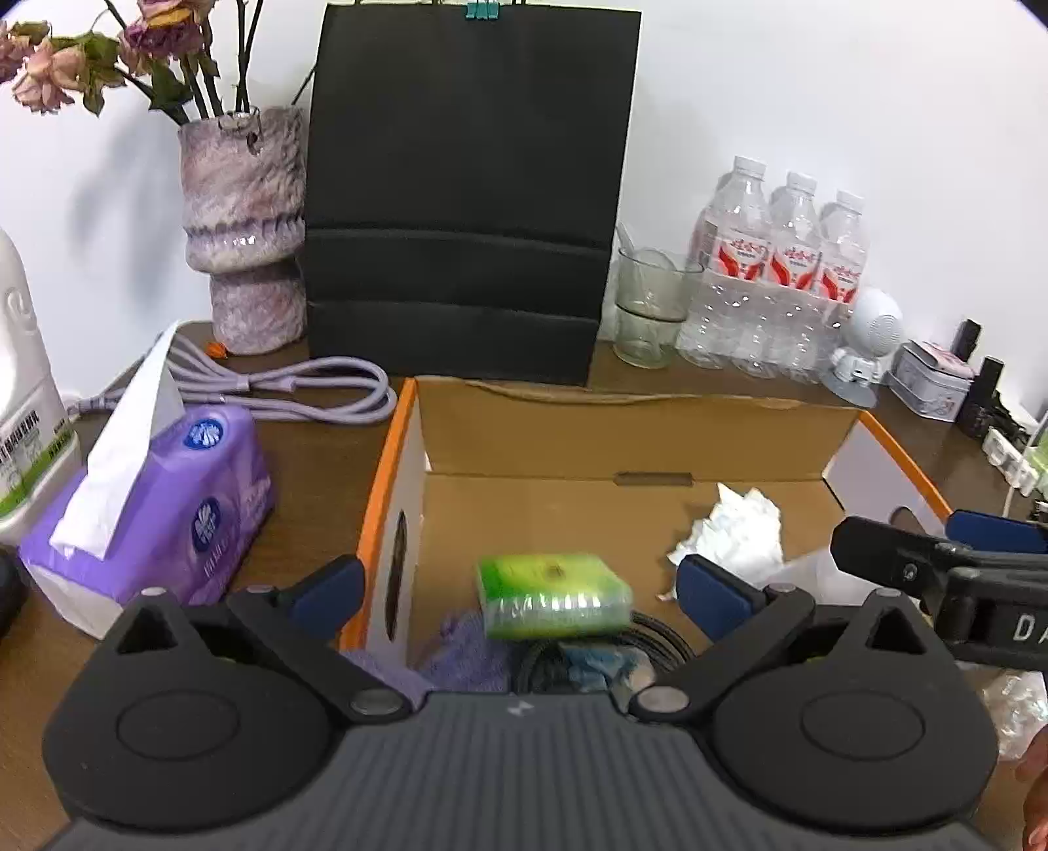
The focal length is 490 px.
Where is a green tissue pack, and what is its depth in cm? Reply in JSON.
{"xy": [532, 595], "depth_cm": 21.7}
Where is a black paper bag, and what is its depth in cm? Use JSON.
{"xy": [467, 148], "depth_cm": 32.5}
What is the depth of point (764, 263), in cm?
42.1
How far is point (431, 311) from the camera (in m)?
0.394
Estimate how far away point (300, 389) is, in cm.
38.3
